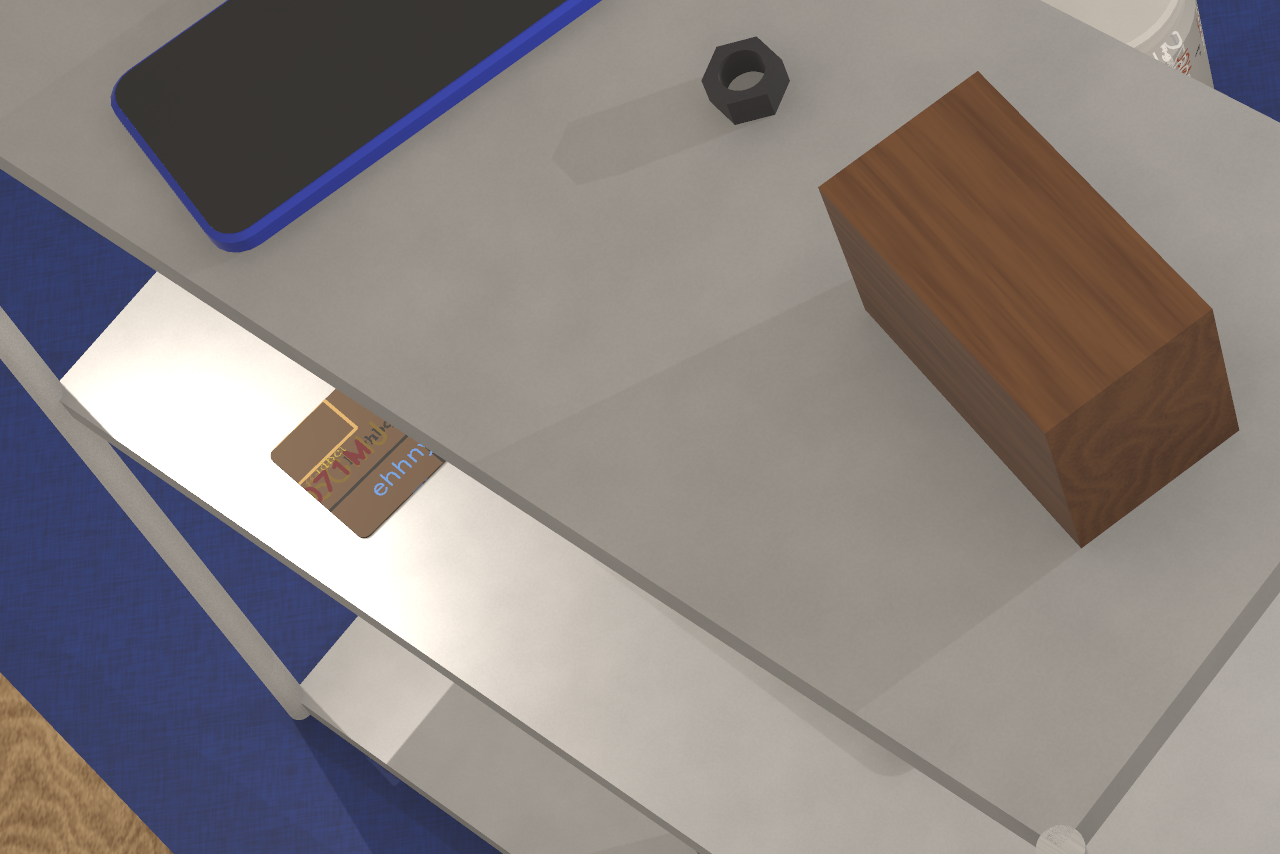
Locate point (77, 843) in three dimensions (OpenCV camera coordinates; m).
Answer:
(-0.191, 0.142, 1.208)

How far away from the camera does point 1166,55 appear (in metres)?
1.43

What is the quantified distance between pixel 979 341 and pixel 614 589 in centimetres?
38.7

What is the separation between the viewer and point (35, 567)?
1602 mm

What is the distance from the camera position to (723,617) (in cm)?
87.7

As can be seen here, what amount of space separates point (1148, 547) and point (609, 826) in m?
0.63

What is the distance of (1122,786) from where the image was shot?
83.8cm

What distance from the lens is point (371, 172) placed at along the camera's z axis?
38.18 inches

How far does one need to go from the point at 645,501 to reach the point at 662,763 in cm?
27.9

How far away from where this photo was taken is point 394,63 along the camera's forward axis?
97.5 cm

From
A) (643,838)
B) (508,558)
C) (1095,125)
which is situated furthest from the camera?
(643,838)

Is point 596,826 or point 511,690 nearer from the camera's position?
point 511,690

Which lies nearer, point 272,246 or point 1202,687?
point 1202,687

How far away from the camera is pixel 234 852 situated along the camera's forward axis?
4.942ft

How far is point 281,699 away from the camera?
1.51 meters

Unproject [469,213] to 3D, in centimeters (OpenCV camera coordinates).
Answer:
(-4.6, -5.7, 95.5)

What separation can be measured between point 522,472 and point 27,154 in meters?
0.19
